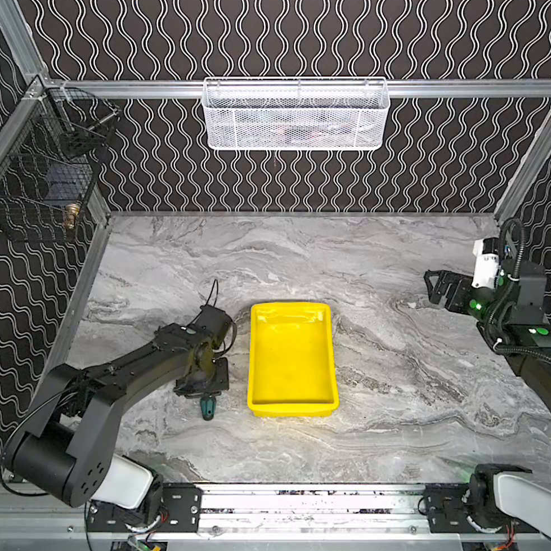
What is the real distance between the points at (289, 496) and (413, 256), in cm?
66.4
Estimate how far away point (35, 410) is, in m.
0.459
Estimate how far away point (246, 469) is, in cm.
80.8
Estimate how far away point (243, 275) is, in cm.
109.1
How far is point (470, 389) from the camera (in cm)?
90.7
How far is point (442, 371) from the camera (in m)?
0.933
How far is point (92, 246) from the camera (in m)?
1.220
